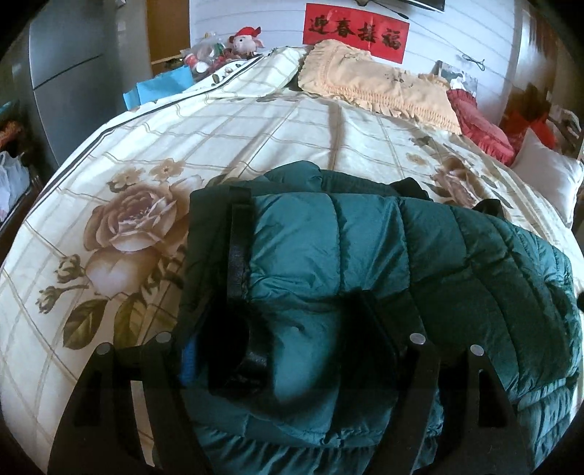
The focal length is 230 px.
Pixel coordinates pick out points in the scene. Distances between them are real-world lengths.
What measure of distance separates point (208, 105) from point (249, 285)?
52.0cm

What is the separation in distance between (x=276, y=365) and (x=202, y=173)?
24.5 cm

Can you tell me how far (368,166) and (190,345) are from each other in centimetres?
29.0

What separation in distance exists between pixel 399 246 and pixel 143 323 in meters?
0.186

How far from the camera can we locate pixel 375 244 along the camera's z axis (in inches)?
4.57

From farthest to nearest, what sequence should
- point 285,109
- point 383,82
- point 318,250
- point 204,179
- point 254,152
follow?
point 383,82 > point 285,109 > point 254,152 > point 204,179 > point 318,250

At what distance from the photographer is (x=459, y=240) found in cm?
11.9

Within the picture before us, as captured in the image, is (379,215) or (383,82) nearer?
(379,215)

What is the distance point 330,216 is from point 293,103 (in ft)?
1.497

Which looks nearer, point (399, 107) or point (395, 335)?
point (395, 335)

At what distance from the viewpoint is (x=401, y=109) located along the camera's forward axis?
0.625 metres

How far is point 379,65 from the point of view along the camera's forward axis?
0.648 metres

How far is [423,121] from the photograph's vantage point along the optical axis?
2.033 feet

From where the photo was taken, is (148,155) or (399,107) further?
(399,107)

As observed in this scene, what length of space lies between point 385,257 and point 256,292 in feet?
0.233

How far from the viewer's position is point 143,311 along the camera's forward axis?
14.3 centimetres

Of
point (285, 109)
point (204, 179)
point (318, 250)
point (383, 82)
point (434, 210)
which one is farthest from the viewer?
point (383, 82)

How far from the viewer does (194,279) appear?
119 millimetres

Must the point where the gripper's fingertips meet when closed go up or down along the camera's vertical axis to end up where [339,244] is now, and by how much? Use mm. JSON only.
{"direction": "up", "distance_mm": 32}

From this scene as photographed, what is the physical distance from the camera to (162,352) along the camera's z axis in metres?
0.060

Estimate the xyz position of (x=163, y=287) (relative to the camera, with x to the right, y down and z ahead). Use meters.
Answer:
(-0.101, 0.039, 0.157)

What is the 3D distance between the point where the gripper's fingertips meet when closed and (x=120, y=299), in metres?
0.144

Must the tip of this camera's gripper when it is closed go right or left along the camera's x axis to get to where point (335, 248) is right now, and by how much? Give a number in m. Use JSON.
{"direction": "right", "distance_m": 0.024}

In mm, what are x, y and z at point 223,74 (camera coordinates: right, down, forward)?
(-227, -571, 604)

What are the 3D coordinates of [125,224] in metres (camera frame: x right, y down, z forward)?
(-0.180, -0.016, 0.199)

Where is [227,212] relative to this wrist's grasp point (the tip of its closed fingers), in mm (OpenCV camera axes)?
(-39, -51, 7)

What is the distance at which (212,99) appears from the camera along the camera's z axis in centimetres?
47.4
